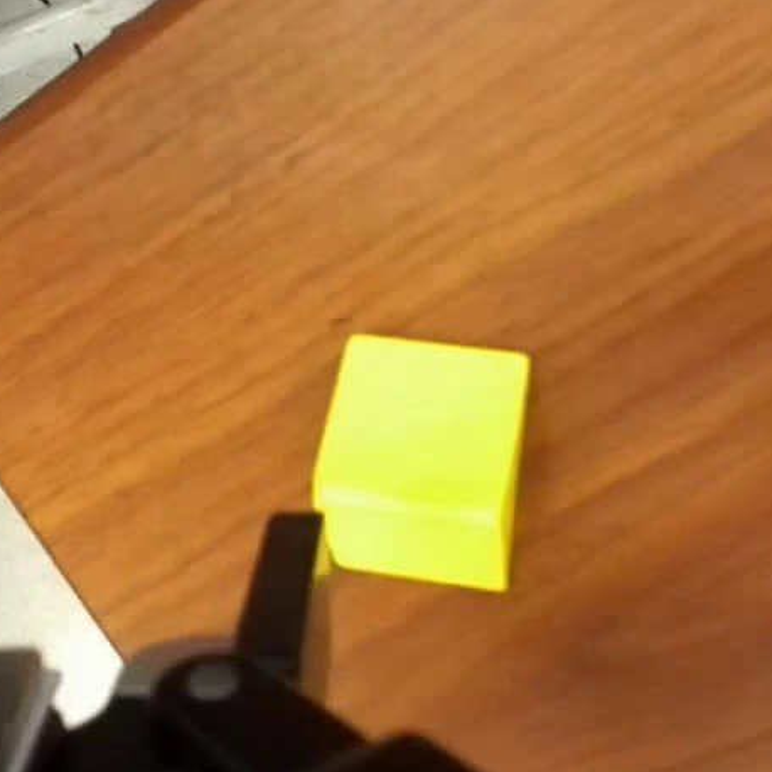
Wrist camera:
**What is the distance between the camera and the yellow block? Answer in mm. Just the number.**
184

